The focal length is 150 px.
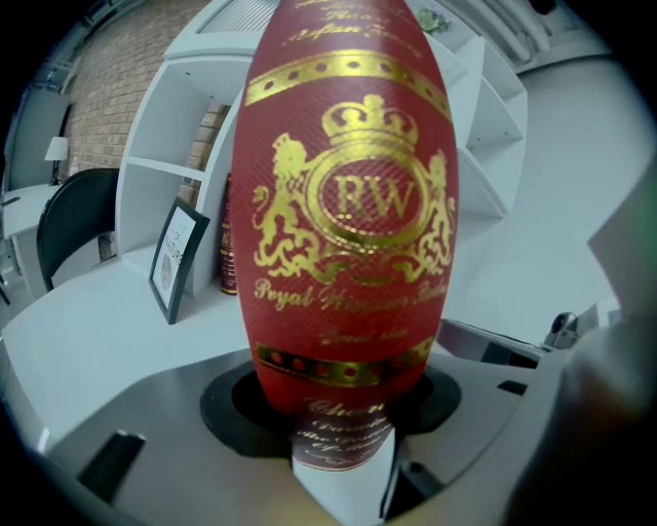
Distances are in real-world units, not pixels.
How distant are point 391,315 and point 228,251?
368 millimetres

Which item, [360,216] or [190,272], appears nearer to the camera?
[360,216]

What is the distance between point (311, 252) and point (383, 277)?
2.0 centimetres

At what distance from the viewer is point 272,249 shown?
42 millimetres

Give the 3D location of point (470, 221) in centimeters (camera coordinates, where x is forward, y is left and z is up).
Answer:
(42.8, -50.2, 15.3)

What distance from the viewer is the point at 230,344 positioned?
23.5 cm

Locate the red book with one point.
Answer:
(343,194)

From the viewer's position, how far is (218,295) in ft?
1.049

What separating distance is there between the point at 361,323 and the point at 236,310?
355 mm

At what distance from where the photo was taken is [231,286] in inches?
13.33

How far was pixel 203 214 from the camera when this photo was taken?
237 mm

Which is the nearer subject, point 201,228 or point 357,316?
point 357,316

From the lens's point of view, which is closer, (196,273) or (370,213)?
(370,213)

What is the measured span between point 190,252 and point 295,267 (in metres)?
0.289

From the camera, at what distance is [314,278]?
41 millimetres

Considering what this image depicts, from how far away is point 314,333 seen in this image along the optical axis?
4.5 centimetres

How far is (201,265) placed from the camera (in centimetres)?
28.4

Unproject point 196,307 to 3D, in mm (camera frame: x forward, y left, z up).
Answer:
(260, 277, -91)
